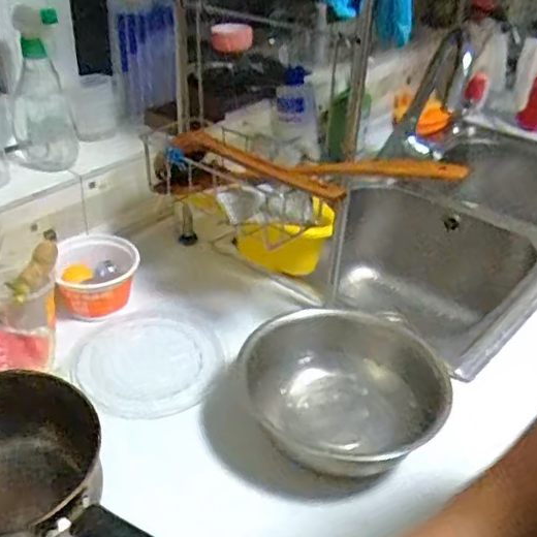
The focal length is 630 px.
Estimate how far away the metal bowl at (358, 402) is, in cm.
67.4
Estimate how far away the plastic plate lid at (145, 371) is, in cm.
75.2
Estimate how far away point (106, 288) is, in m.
0.796
